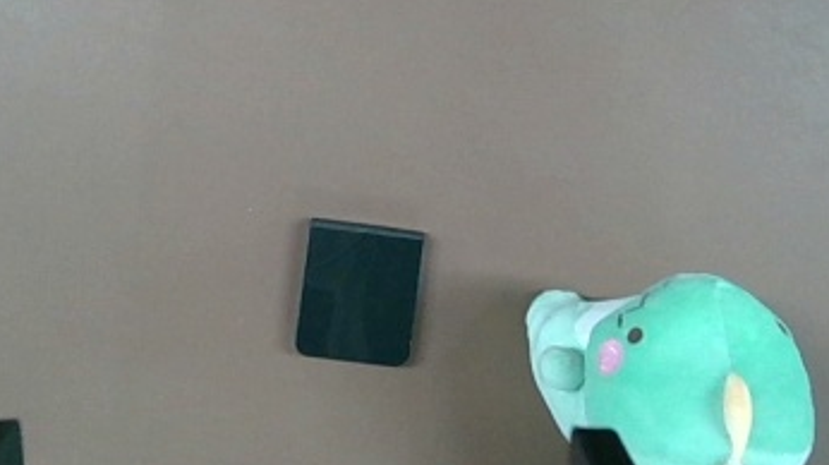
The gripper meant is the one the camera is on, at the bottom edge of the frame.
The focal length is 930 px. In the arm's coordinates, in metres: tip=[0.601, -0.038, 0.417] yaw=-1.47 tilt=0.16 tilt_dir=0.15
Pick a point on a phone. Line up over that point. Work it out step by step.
Phone: pixel (362, 281)
Going straight down, the gripper lands at: (348, 234)
Offset right in the image ≈ 0.009 m
Offset up in the image ≈ -0.030 m
Image right, in the arm's axes = (cos(yaw), sin(yaw)) = (cos(-1.47), sin(-1.47)) = (0.101, -0.995)
Image up, in the arm's axes = (-sin(yaw), cos(yaw)) = (0.995, 0.101)
Move = offset right × image right + offset up × image up = 0.009 × (0.101, -0.995) + (-0.030) × (0.995, 0.101) = (-0.029, -0.012) m
New position = tip + move = (0.601, -0.038) + (-0.029, -0.012) = (0.572, -0.050) m
Distance to move = √((-0.029)² + (-0.012)²) = 0.031 m
Lined up before the move (within 0.02 m)? 0.031 ≥ 0.02, so no
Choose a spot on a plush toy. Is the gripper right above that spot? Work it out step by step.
Plush toy: pixel (686, 365)
Going straight down, the gripper lands at: (348, 234)
Offset right in the image ≈ 0.154 m
Offset up in the image ≈ -0.047 m
Image right, in the arm's axes = (cos(yaw), sin(yaw)) = (cos(-1.47), sin(-1.47)) = (0.101, -0.995)
Image up, in the arm's axes = (-sin(yaw), cos(yaw)) = (0.995, 0.101)
Move = offset right × image right + offset up × image up = 0.154 × (0.101, -0.995) + (-0.047) × (0.995, 0.101) = (-0.031, -0.158) m
New position = tip + move = (0.601, -0.038) + (-0.031, -0.158) = (0.570, -0.196) m
Distance to move = √((-0.031)² + (-0.158)²) = 0.161 m
Lined up (within 0.02 m)? 0.161 ≥ 0.02, so no
